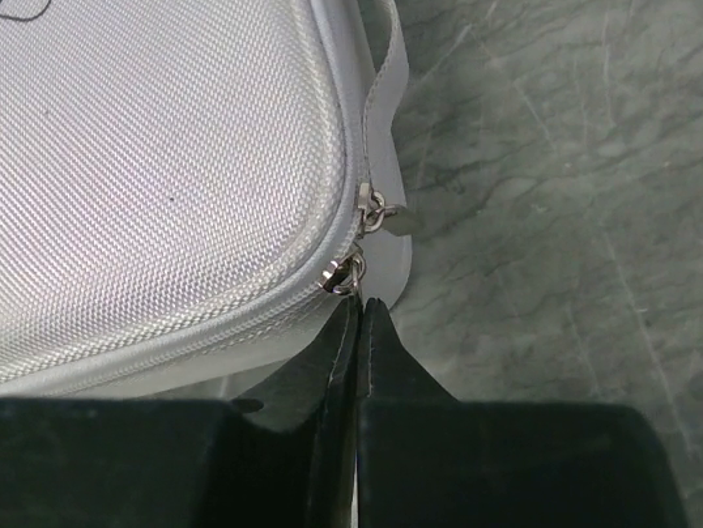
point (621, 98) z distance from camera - 19.4 cm.
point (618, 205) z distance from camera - 18.9 cm.
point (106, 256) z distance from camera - 12.0 cm.
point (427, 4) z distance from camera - 22.4 cm.
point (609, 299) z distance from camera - 18.6 cm.
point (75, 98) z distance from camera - 13.2 cm.
